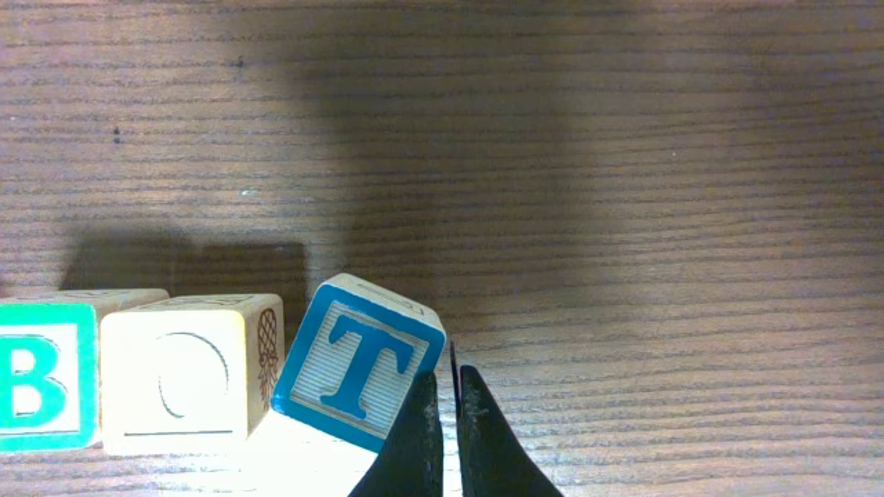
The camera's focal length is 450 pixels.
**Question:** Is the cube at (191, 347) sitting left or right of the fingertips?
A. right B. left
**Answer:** B

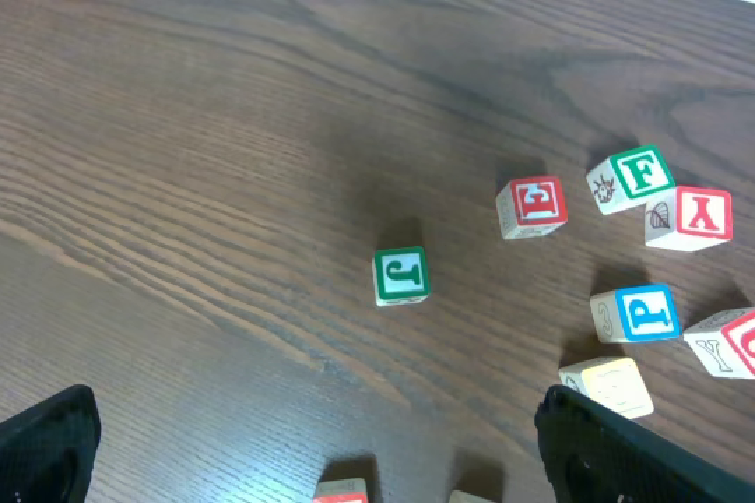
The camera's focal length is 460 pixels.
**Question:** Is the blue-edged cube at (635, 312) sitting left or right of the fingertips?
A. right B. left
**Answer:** A

